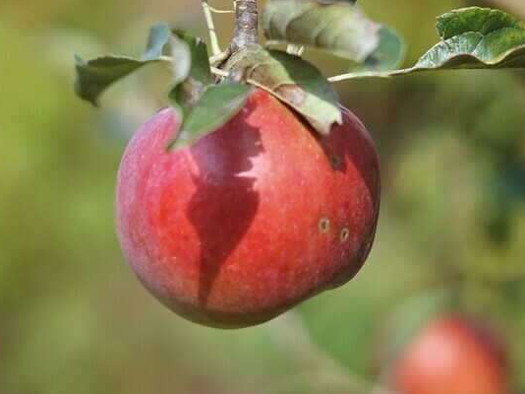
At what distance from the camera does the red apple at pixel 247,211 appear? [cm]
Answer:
42.7 cm
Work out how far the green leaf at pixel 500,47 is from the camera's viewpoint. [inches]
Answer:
16.7 in
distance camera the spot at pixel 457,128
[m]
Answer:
0.978 m
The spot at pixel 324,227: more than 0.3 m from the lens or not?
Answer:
yes
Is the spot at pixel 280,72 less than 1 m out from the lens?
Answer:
yes
